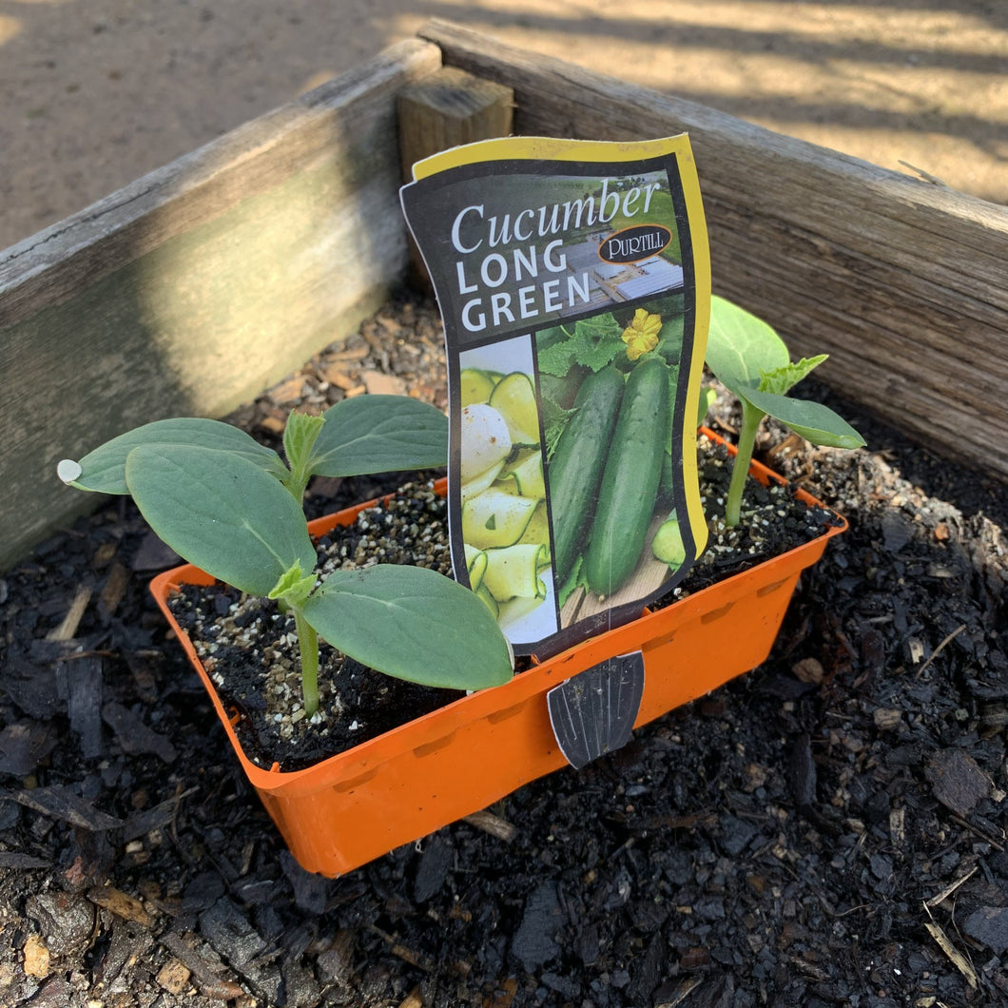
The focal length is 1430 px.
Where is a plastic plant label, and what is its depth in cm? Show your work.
Pixel: (567, 374)
Endpoints: (558, 140), (578, 640)
Size in pixels = √((578 − 558)² + (640 − 140)²) = 500 px
Actual size ≈ 10.2 cm
Distance = focal length × actual size / size in pixels = 1430 × 10.2 / 500 = 29.2 cm
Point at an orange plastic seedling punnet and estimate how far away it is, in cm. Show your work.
Pixel: (504, 714)
Endpoints: (267, 804), (842, 527)
Size in pixels = √((842 − 267)² + (804 − 527)²) = 638 px
Actual size ≈ 14.5 cm
Distance = focal length × actual size / size in pixels = 1430 × 14.5 / 638 = 32.5 cm
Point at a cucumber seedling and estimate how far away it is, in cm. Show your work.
Pixel: (275, 544)
Endpoints: (130, 432), (509, 657)
Size in pixels = √((509 − 130)² + (657 − 432)²) = 441 px
Actual size ≈ 8.5 cm
Distance = focal length × actual size / size in pixels = 1430 × 8.5 / 441 = 27.6 cm
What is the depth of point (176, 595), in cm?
32.9
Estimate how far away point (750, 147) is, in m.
0.379
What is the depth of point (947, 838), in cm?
33.8
